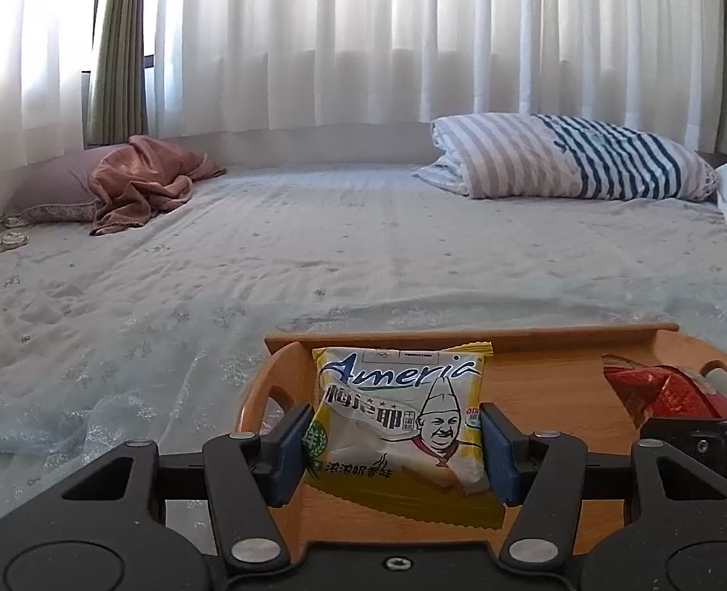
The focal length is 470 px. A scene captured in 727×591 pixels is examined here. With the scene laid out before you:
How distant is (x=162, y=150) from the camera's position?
124.4 centimetres

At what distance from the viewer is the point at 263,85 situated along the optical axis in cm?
148.3

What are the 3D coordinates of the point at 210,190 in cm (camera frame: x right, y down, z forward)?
(-41.0, -27.9, 120.2)

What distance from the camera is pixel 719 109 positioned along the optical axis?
1.41m

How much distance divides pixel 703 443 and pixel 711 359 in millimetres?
238

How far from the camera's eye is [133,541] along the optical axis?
0.192 ft

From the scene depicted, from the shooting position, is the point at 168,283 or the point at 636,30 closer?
the point at 168,283

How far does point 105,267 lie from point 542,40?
151.3cm

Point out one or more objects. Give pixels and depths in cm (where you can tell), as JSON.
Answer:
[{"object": "pale floral sheet", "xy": [338, 255], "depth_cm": 66.4}, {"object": "red snack packet", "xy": [667, 391], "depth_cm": 16.8}, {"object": "striped pillow", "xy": [572, 156], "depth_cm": 112.2}, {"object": "wooden tray", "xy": [553, 394], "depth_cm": 32.3}, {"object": "pink cloth", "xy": [147, 182]}]

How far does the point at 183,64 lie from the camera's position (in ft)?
4.67

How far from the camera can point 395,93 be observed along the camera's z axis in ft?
4.90

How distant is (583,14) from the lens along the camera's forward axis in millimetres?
1347

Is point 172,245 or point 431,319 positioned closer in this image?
point 431,319

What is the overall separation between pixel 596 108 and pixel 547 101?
19.6 centimetres

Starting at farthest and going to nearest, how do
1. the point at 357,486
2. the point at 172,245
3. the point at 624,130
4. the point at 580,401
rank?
the point at 624,130
the point at 172,245
the point at 580,401
the point at 357,486

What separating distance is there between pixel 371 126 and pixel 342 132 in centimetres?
9.9

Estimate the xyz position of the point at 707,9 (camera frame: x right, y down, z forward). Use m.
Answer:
(1.351, -1.167, 1.263)

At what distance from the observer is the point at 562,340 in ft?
1.25
